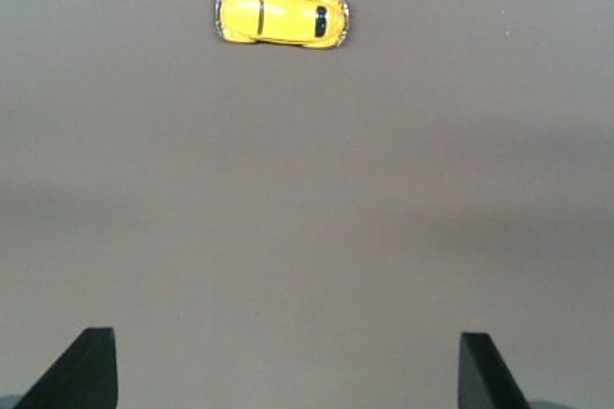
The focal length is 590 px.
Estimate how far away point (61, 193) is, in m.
0.549
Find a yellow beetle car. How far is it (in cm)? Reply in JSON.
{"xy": [252, 12], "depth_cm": 48.1}
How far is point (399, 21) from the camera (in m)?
0.515
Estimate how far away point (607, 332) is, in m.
0.578
